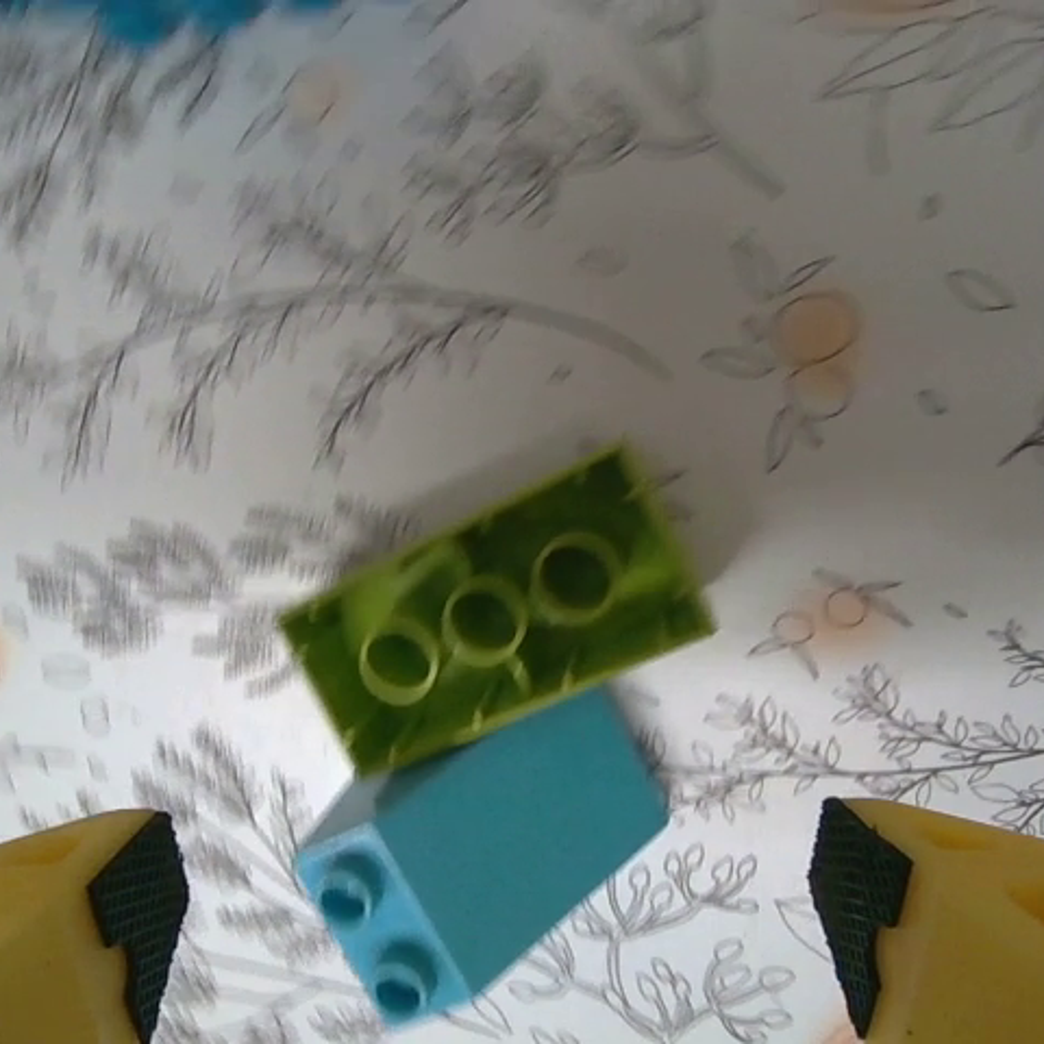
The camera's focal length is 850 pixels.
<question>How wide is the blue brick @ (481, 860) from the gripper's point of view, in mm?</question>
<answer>about 33 millimeters</answer>
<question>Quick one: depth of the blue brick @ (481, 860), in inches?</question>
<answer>about 5 inches</answer>
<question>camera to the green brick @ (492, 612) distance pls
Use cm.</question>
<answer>about 13 centimeters</answer>
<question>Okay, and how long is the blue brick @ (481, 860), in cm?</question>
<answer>about 6 centimeters</answer>
